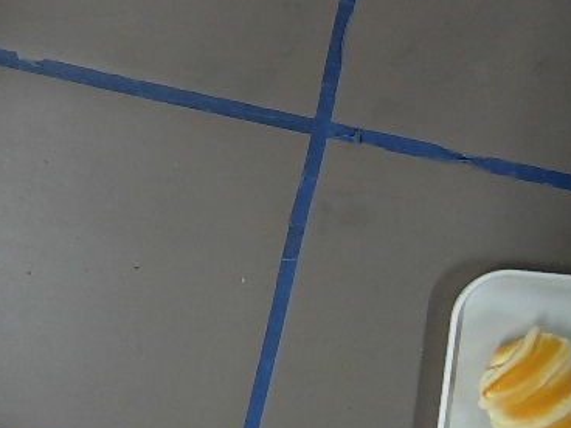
How distant is the point at 47,298 from the point at 47,180?
1: 23.9 centimeters
2: 7.4 centimeters
3: 13.3 centimeters
Answer: 2
Quick one: depth of the point at 442,36?
1: 44.9 centimeters
2: 25.8 centimeters
3: 14.8 centimeters
Answer: 1
How far do you reckon the point at 311,231 is from the point at 38,414?
1: 45.2 centimeters
2: 20.9 centimeters
3: 14.3 centimeters
4: 30.8 centimeters
Answer: 2
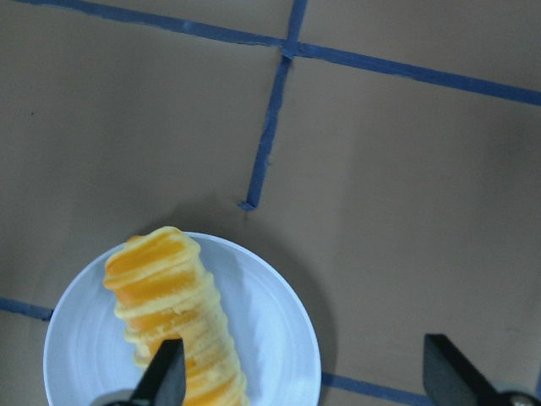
How distant is the point at 95,67 from the point at 264,13?
1: 22.4 centimeters
2: 37.6 centimeters
3: 7.9 centimeters
4: 13.3 centimeters
Answer: 4
Quick one: depth of the point at 434,168?
1: 17.9 centimeters
2: 28.7 centimeters
Answer: 2
How far do you reckon the point at 13,18 is from the point at 434,168?
1: 33.8 centimeters
2: 61.5 centimeters
Answer: 1
